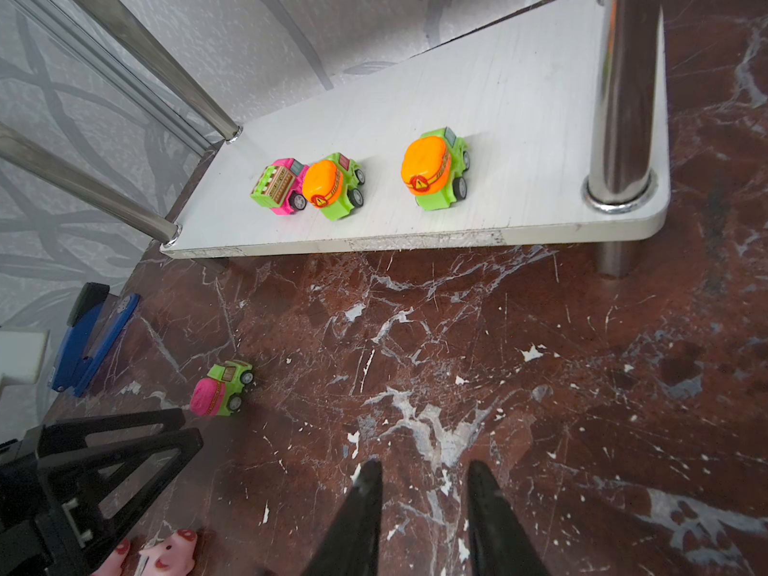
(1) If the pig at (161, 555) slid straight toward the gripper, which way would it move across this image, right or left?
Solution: Right.
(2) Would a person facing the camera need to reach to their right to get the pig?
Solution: Yes.
